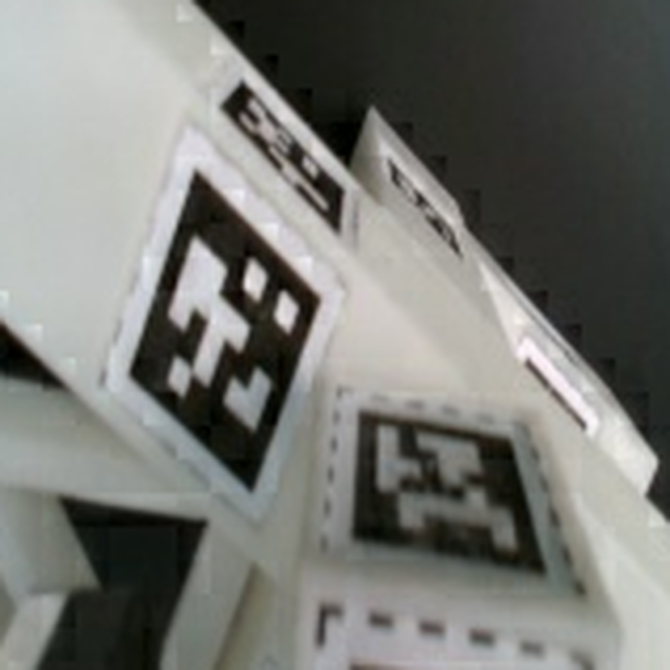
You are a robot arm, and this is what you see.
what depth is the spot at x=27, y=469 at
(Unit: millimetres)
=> ~119 millimetres
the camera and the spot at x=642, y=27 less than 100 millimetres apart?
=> No
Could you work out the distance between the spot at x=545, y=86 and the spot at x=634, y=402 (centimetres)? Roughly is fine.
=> ~6 centimetres
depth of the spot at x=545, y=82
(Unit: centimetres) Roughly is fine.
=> ~18 centimetres
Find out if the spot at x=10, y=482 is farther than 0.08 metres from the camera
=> Yes
